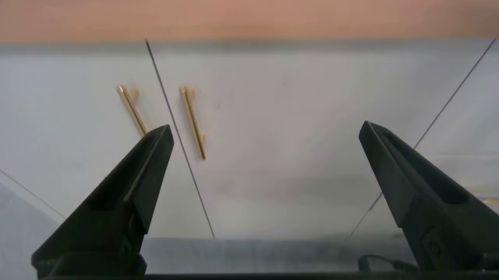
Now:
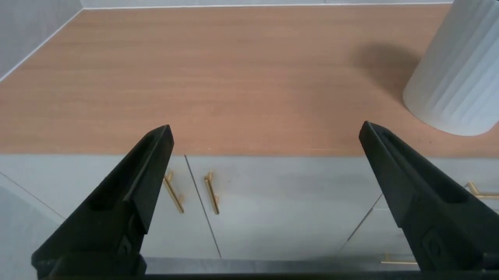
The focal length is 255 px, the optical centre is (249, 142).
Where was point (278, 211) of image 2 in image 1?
[284, 158]
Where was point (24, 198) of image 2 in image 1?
out of view
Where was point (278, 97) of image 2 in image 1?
out of view
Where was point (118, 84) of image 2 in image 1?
out of view
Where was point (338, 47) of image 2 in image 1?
out of view
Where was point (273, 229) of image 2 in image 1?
[276, 190]
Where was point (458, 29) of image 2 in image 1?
out of view
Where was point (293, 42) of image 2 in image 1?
out of view
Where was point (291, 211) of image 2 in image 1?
[302, 157]
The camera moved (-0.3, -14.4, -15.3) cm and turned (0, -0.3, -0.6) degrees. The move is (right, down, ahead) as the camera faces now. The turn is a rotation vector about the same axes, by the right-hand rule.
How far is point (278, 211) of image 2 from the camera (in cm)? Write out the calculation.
In image 1: (284, 158)
Lens distortion: small
With the camera's turn undone = (284, 158) rotated by (0, 0.3, 0.6) degrees = (285, 158)
Disparity in y = 158 - 211 = -53 px
Pixels from centre = 158 - 142 = 16 px
Depth = (focal length × move down - pixels from centre × move ahead) / disparity = (255 × (-14.4) - 16 × (-15.3)) / (-53) = (-3672 - (-244.8)) / (-53) = -3427.2 / (-53) = 64.7 cm
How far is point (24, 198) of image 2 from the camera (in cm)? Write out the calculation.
In image 1: out of view, so can't triangulate
Estimated depth ≈ 61.7 cm
